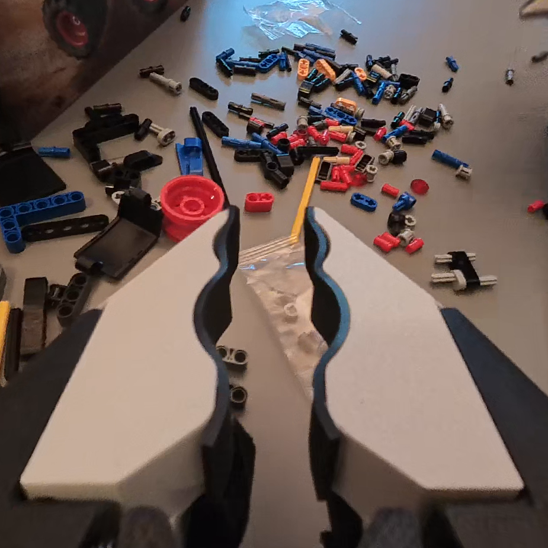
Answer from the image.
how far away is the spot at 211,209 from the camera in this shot Roughly 236 mm from the viewpoint.
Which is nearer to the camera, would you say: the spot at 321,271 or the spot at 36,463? The spot at 36,463 is in front.
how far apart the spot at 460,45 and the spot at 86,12 My estimate is 312 mm.
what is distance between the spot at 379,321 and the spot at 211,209 Straight line: 159 mm.
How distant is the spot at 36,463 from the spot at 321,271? That's roughly 64 mm.
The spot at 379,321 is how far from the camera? The depth is 91 mm.
